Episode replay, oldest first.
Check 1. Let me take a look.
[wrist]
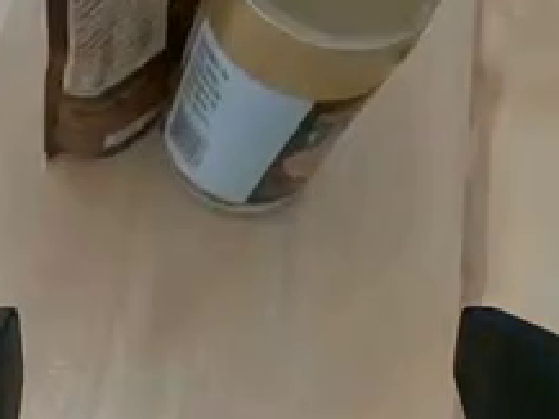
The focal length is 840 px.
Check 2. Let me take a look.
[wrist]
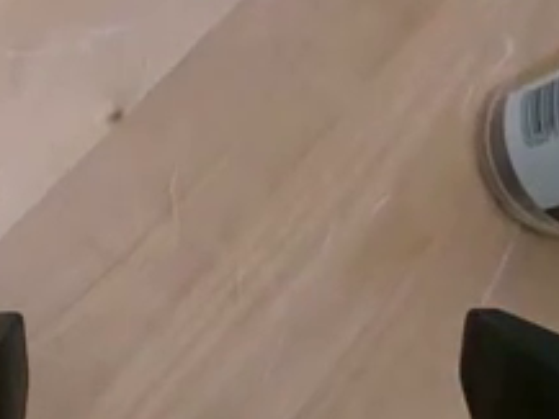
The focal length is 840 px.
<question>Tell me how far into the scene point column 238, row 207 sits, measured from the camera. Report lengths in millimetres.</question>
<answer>242 mm</answer>
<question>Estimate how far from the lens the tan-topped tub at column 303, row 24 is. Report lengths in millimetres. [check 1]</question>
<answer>208 mm</answer>
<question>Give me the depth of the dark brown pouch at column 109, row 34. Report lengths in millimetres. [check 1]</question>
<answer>235 mm</answer>
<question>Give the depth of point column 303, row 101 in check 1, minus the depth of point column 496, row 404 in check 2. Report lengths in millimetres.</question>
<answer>131 mm</answer>
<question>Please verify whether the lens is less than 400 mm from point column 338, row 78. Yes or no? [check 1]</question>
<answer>yes</answer>
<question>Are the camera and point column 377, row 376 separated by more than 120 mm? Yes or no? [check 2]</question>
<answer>yes</answer>
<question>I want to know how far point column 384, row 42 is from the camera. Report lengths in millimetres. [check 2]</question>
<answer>274 mm</answer>
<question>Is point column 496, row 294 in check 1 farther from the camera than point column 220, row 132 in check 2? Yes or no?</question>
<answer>yes</answer>
